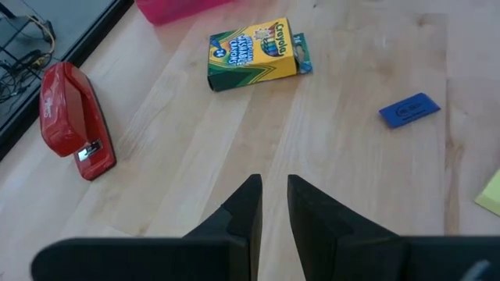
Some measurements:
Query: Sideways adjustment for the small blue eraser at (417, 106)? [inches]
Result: 5.5 in right.
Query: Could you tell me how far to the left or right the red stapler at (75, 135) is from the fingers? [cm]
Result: 18.4 cm left, more or less.
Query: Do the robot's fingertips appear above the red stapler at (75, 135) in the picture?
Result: No.
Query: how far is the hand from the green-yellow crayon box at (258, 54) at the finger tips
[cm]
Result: I'd put it at 20.5 cm.
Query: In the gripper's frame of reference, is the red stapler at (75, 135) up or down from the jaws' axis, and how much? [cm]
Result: You'd move 2.2 cm down.
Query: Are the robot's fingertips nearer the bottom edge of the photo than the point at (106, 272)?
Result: No.
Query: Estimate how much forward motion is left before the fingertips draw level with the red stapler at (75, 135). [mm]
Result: 137 mm or so.
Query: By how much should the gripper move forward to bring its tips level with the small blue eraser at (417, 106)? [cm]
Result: 12.9 cm more.
